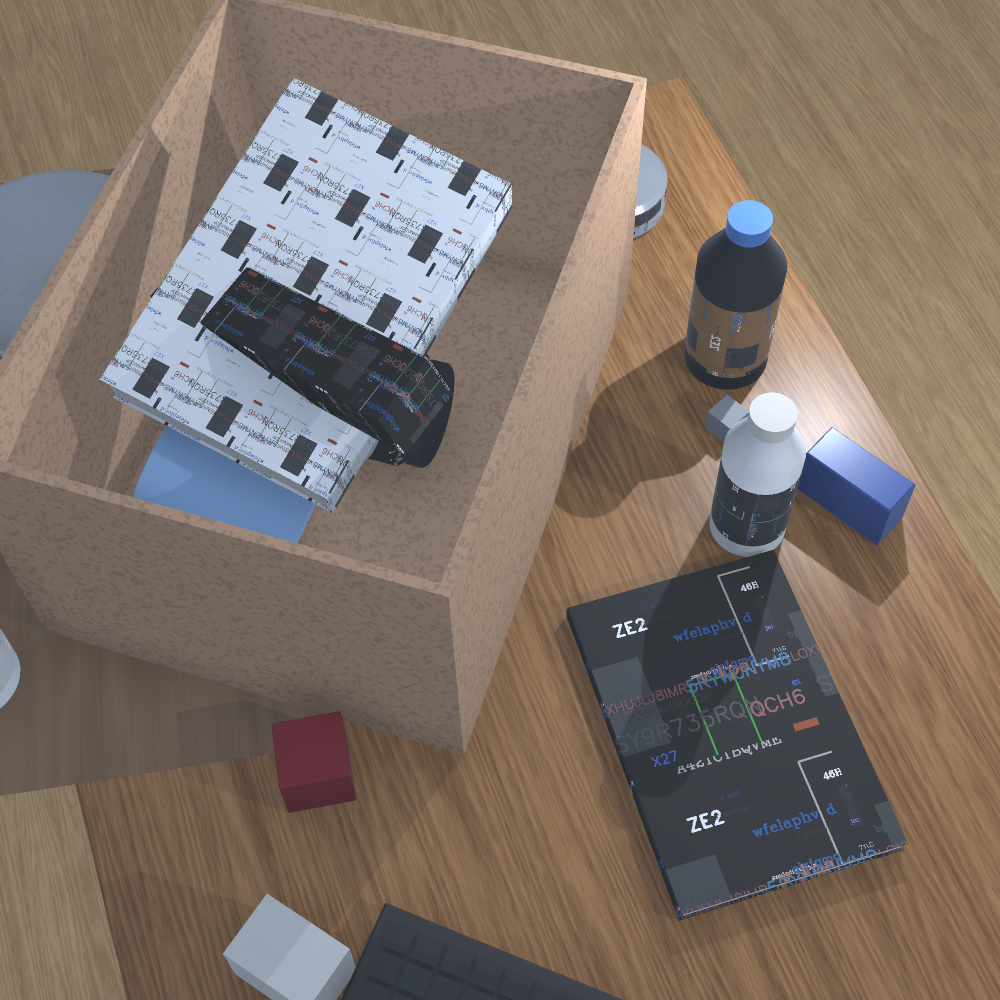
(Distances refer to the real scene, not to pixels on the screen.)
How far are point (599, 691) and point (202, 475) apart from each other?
11.45 inches

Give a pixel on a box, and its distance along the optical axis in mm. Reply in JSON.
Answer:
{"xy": [330, 359], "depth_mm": 909}

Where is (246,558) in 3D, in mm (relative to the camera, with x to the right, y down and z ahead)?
(-140, 32, 872)

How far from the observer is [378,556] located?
1.095 meters

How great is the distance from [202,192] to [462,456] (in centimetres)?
26.3

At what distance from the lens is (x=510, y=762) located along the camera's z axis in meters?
1.019

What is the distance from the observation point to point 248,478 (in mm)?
990

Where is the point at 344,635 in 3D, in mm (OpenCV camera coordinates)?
(-91, 79, 919)

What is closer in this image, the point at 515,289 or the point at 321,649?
the point at 321,649

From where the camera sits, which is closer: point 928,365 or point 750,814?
point 750,814

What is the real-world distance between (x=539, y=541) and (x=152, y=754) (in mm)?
298

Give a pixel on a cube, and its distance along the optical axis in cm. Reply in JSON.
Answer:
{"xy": [724, 416], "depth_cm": 113.0}

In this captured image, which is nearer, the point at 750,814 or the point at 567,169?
the point at 750,814

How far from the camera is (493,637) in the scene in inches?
39.93

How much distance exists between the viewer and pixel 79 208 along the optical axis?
48.47 inches

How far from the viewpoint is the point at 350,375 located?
2.947 feet

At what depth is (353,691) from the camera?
98.8 cm

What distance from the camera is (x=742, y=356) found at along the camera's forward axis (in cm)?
113.3

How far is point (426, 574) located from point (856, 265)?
109.4 centimetres
